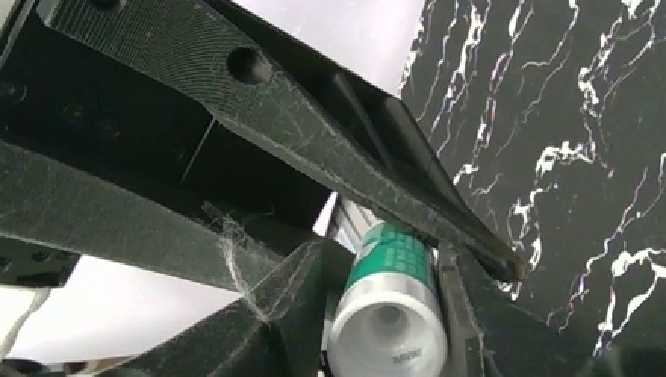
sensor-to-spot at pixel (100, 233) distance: 0.160 m
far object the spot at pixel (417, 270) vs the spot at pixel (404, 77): The spot at pixel (404, 77)
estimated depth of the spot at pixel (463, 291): 0.107 m
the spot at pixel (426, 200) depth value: 0.156 m
